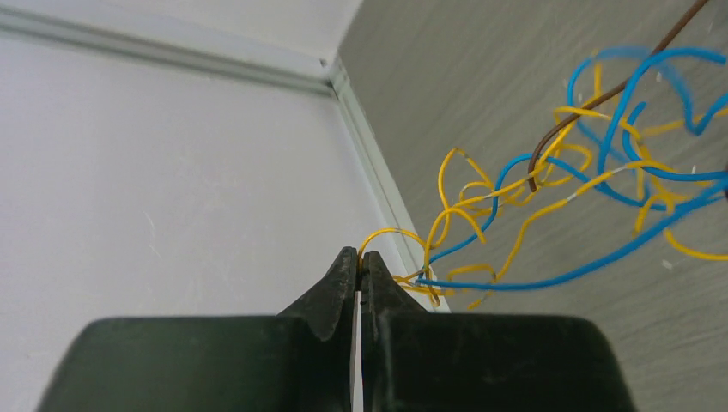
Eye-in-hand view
### what depth is point (663, 266) at
Use centimetres. Round it.
Estimated at 27 centimetres.

### what depth is point (197, 193) at
Use centimetres. Round it.
Estimated at 48 centimetres.

### what depth is point (257, 76) at
Use centimetres. Round it.
Estimated at 65 centimetres.

### what depth is point (27, 93) at
Use centimetres. Round it.
Estimated at 44 centimetres.

### what depth is point (623, 128) at
Use centimetres. Round it.
Estimated at 28 centimetres.

### what depth is point (236, 245) at
Use centimetres. Round it.
Estimated at 46 centimetres.

